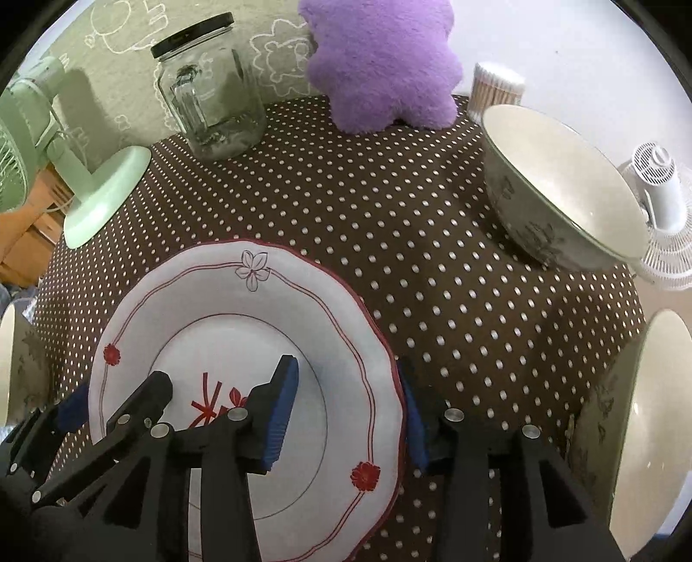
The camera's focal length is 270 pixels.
Need the farther of point (189, 413) and point (394, 158) from the camera.
point (394, 158)
Which is farther out, point (349, 379) or point (181, 208)?
point (181, 208)
Which one is farther, camera-wise: point (257, 244) or point (228, 145)?
point (228, 145)
how about point (383, 100), is it farther than 4 inches from the camera
Yes or no?
yes
what's the real distance point (257, 244) to point (349, 379)
Answer in inches.
3.1 inches
